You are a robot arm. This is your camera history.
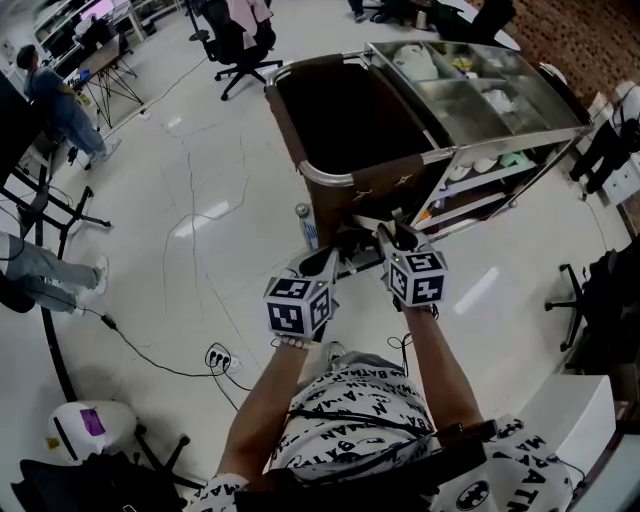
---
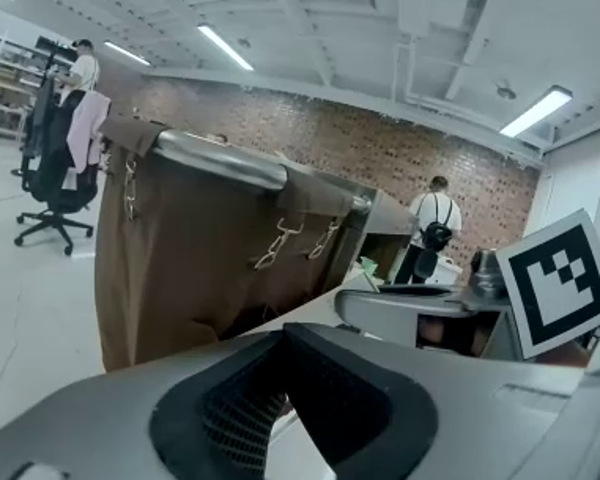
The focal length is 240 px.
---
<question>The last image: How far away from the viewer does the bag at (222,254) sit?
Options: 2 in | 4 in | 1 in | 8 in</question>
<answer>8 in</answer>
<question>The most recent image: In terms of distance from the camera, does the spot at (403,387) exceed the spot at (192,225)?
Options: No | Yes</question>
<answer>No</answer>
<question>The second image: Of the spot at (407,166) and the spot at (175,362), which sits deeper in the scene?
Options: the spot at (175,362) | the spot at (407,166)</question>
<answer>the spot at (407,166)</answer>
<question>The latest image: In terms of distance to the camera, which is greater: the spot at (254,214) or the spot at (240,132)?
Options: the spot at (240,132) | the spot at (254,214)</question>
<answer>the spot at (240,132)</answer>
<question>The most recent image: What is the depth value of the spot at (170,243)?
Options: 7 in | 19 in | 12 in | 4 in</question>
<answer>7 in</answer>
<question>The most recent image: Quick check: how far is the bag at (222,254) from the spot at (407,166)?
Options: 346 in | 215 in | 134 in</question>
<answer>134 in</answer>
